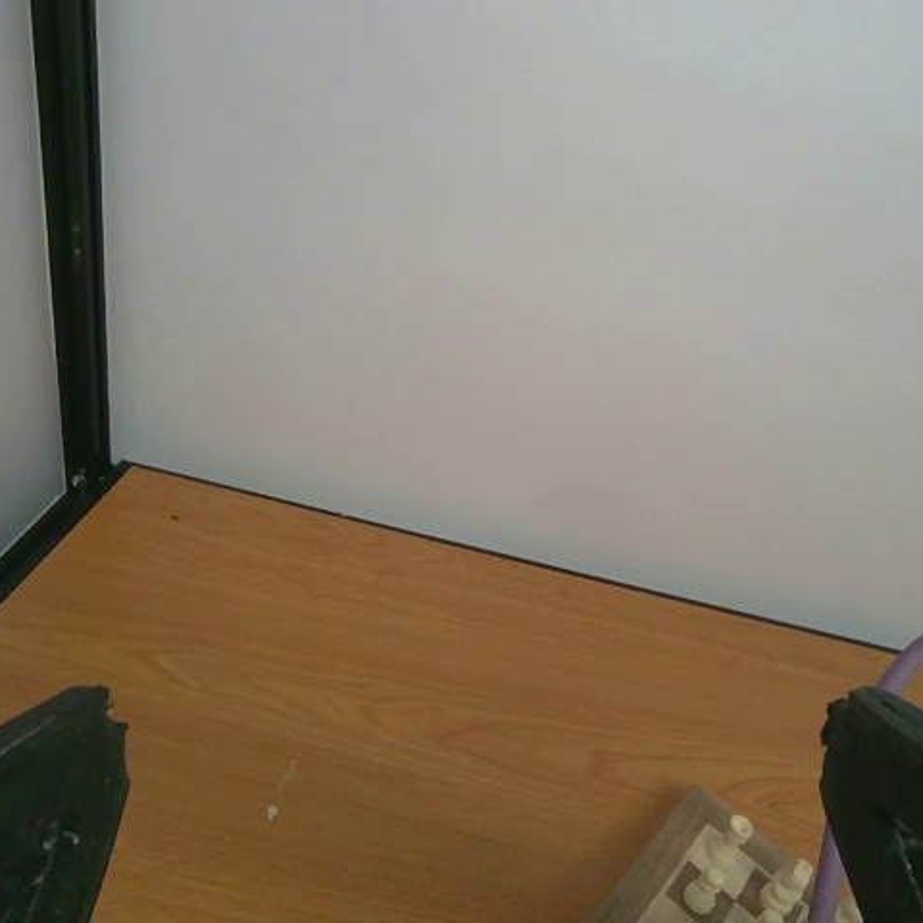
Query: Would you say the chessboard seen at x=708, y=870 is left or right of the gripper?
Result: right
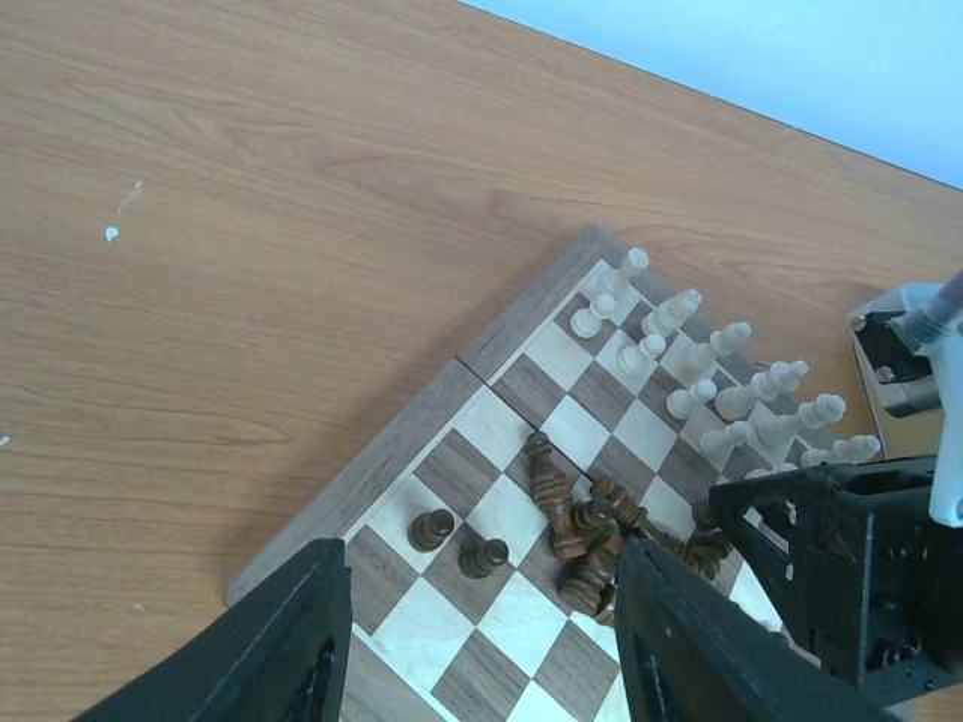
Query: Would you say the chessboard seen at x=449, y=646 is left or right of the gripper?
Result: left
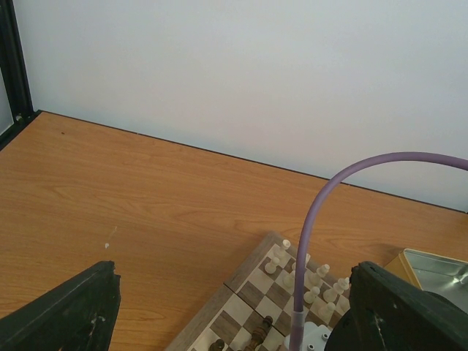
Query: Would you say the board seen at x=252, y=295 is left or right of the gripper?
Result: right
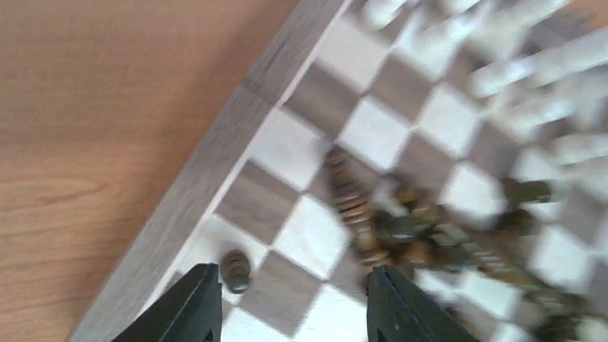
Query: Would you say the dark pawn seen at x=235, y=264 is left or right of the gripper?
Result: left
